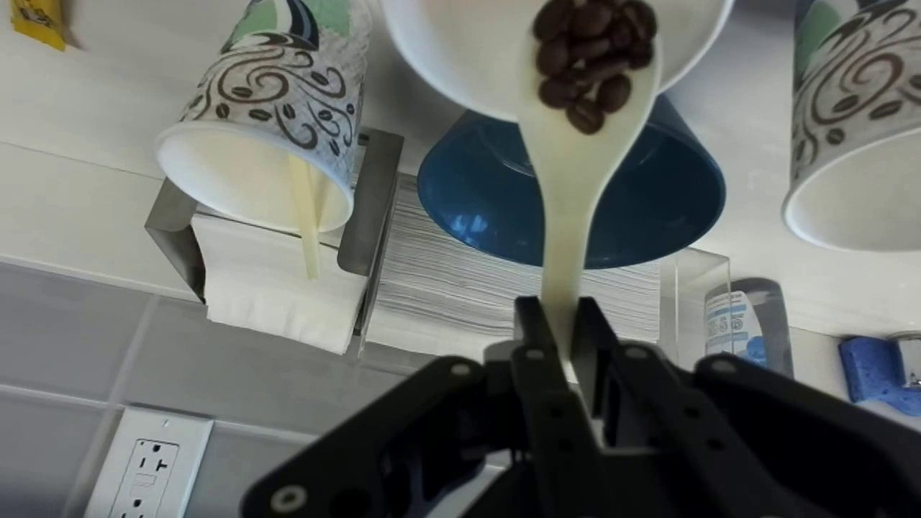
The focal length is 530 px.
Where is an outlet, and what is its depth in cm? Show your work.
Pixel: (147, 470)
Opposite edges: (106, 455), (194, 483)
Apparent span = √((194 − 106)² + (483 − 455)²) = 92 px
Actual span ≈ 7.1 cm
Depth = focal length × actual span ÷ apparent span = 530 × 7.1 ÷ 92 = 40.9 cm
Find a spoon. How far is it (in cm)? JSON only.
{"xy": [568, 216], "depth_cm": 15.9}
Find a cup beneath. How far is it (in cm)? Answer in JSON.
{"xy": [482, 200], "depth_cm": 37.3}
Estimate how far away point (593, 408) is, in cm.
13.4
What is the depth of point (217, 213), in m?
0.34
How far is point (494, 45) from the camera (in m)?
0.17
